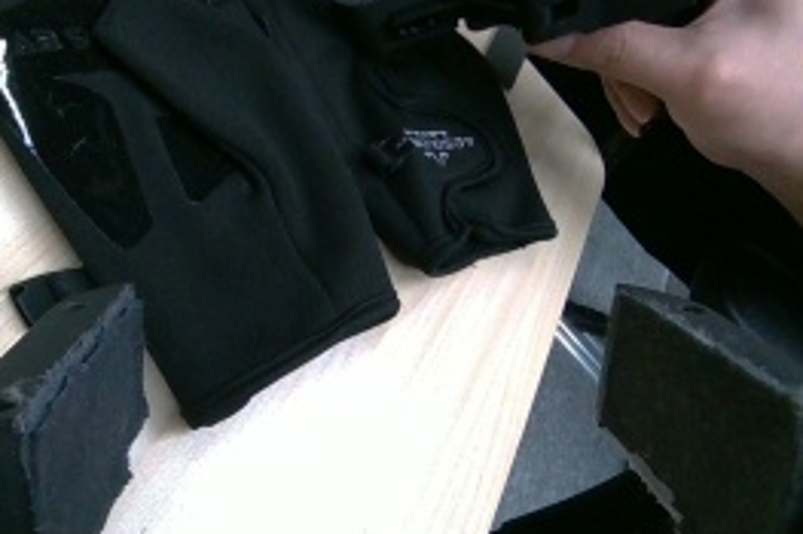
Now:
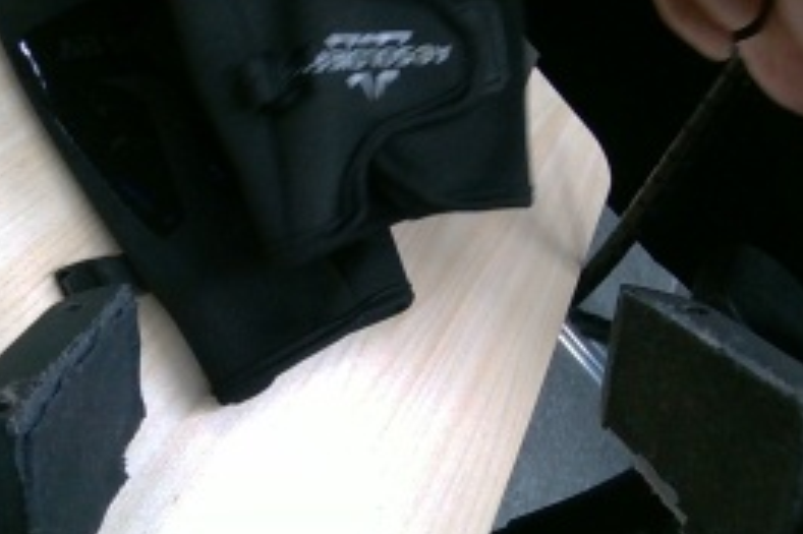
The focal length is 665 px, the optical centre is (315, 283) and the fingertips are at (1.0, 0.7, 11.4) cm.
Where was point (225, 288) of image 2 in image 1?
[196, 303]
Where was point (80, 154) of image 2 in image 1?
[37, 159]
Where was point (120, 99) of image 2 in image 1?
[81, 98]
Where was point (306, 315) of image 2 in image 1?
[286, 329]
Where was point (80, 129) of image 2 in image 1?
[36, 131]
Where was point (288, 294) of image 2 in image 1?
[265, 307]
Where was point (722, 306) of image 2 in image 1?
[718, 305]
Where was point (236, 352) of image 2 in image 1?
[209, 371]
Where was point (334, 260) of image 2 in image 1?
[314, 271]
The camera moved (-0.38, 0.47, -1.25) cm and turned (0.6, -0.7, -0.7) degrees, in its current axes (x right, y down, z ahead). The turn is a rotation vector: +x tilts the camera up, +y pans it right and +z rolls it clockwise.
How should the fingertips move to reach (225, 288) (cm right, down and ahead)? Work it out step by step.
Same point in image 1: (196, 303)
Lens distortion: small
Without the rotation = (196, 303) rotated by (-0.6, 0.7, 0.7) degrees = (204, 309)
Shift in x = 204 - 225 = -21 px
Pixels from centre = 204 - 315 = -111 px
Depth = (focal length * move right - pixels from centre * move ahead) / shift = (665 * (-0.38) - (-111) * (-1.25)) / (-21) = (-252.7 - 138.75) / (-21) = -391.45 / (-21) = 18.6 cm
Right of the camera = (x - centre x) * depth / focal length = (225 - 315) * 18.6 / 665 = -2.5 cm
Down from the camera = (y - centre y) * depth / focal length = (288 - 283) * 18.6 / 665 = 0.1 cm
Offset = (right, down, depth) - fingertips = (-2.5, 0.1, 18.6) - (1.0, 0.7, 11.4) = (-3.5, -0.6, 7.2) cm
Would the fingertips close on that exact spot? no
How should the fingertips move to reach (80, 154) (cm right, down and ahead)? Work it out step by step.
Same point in image 1: (37, 159)
Lens distortion: small
Without the rotation = (37, 159) rotated by (-0.6, 0.7, 0.7) degrees = (48, 163)
Shift in x = 48 - 80 = -32 px
Pixels from centre = 48 - 315 = -267 px
Depth = (focal length * move right - pixels from centre * move ahead) / shift = (665 * (-0.38) - (-267) * (-1.25)) / (-32) = (-252.7 - 333.75) / (-32) = -586.45 / (-32) = 18.3 cm
Right of the camera = (x - centre x) * depth / focal length = (80 - 315) * 18.3 / 665 = -6.5 cm
Down from the camera = (y - centre y) * depth / focal length = (154 - 283) * 18.3 / 665 = -3.5 cm
Offset = (right, down, depth) - fingertips = (-6.5, -3.5, 18.3) - (1.0, 0.7, 11.4) = (-7.5, -4.2, 6.9) cm
Would the fingertips close on that exact spot? no
